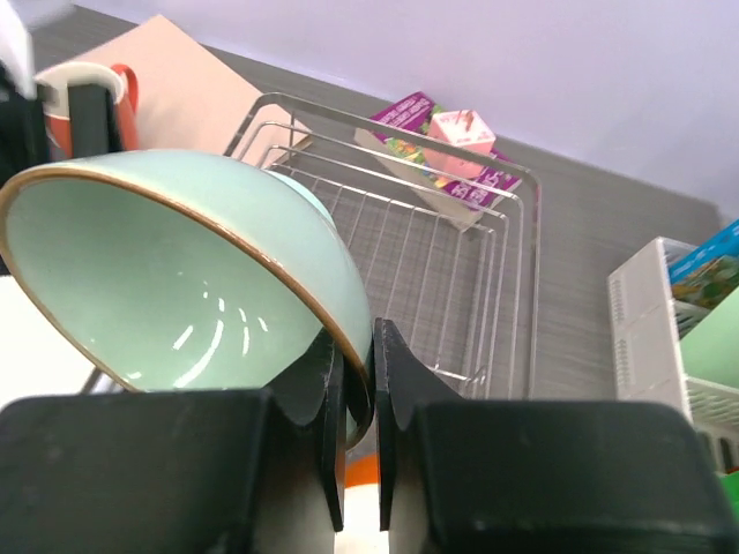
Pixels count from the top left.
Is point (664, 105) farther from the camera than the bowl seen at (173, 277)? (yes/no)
yes
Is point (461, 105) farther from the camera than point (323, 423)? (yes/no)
yes
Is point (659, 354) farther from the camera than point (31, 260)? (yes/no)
yes
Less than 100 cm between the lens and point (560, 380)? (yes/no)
yes
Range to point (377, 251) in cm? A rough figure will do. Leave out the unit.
52
